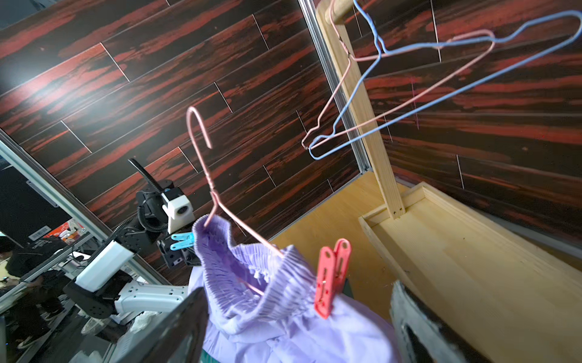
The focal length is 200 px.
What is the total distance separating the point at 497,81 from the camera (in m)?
0.371

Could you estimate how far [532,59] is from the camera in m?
0.317

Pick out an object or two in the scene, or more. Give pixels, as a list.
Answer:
- red clothespin (332, 280)

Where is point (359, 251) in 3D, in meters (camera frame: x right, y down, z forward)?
(0.197, 0.205, 0.623)

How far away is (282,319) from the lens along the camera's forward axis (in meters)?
0.182

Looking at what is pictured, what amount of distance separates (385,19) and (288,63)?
0.383 meters

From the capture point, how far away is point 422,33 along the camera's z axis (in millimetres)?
438

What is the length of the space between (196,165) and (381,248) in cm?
69.7

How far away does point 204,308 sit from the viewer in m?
0.098

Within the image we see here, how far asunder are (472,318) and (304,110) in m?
0.760

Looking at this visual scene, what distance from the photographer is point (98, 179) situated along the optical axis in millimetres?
704

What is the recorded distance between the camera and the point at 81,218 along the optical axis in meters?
0.700

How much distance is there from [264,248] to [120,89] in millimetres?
754

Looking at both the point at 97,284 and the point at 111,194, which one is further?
the point at 111,194

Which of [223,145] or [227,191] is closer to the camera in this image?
[223,145]

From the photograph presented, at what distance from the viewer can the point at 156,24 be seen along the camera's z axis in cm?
64.0

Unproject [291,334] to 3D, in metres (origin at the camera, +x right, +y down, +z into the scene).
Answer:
(-0.003, 0.130, 0.183)

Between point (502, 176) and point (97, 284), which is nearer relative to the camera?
point (502, 176)
